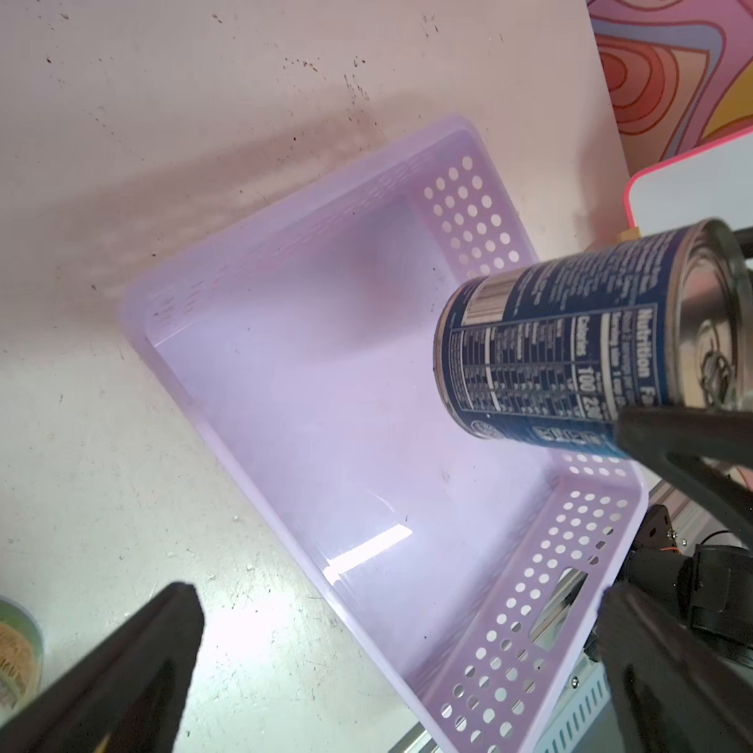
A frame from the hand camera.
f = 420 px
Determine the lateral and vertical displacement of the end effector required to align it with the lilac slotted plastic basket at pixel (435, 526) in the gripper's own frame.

right 3.2 cm, then down 16.9 cm

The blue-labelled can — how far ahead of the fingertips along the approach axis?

8.1 cm

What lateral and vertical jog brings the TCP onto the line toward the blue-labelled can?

right 6.8 cm, then up 2.8 cm

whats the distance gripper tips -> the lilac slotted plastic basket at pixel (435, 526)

25.4 cm

